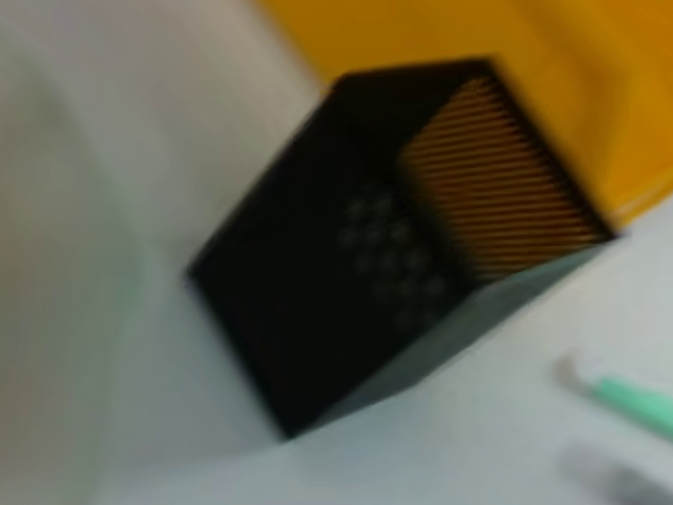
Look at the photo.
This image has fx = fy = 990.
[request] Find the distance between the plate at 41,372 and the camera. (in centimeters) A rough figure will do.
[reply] 30
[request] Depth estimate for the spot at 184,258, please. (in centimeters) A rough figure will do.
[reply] 37
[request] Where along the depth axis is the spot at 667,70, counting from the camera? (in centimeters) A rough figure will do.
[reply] 47
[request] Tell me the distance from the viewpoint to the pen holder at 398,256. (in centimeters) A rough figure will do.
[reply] 27
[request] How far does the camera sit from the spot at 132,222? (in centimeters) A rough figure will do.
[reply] 36
